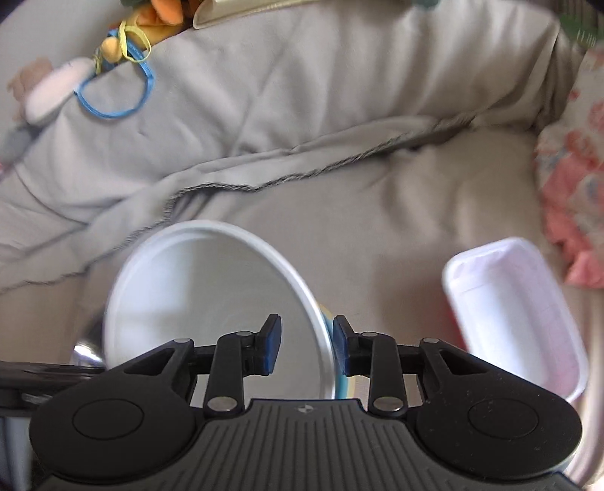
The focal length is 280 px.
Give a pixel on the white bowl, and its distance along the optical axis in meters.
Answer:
(196, 302), 0.156 meters

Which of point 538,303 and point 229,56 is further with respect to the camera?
point 229,56

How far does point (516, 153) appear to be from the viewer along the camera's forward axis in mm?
348

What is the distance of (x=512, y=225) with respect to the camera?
0.278 meters

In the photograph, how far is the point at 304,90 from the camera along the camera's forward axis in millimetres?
394

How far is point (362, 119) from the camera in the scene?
441mm

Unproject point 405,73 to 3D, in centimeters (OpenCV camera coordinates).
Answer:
(16.3, -29.8, 36.8)

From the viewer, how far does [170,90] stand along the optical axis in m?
0.366

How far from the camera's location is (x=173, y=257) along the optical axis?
14.7cm

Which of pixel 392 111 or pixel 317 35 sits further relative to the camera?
pixel 392 111

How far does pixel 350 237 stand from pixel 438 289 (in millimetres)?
118

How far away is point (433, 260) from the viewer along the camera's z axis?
0.278 metres

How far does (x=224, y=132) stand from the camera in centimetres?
43.1

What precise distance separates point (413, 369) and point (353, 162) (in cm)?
36.7

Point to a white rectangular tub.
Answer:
(517, 314)

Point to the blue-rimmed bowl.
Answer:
(342, 389)

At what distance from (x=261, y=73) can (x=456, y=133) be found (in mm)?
341

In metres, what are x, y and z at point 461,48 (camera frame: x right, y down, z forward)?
(0.262, -0.348, 0.321)

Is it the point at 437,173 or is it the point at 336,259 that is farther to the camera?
the point at 437,173

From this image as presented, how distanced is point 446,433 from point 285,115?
47.1cm
